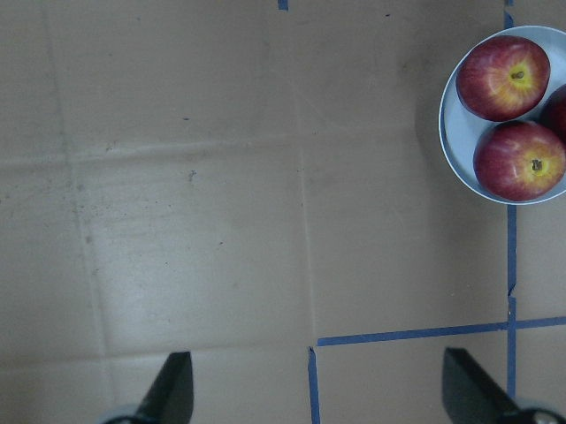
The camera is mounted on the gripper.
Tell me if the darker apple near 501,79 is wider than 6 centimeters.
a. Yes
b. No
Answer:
a
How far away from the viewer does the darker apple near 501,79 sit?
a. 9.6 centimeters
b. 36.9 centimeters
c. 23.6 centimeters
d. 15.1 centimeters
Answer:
b
